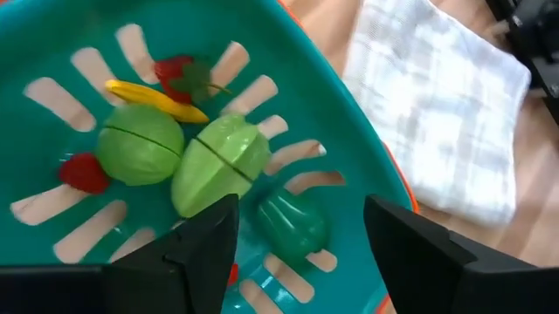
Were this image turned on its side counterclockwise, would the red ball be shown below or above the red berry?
Below
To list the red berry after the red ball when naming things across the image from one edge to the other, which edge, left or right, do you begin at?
Left
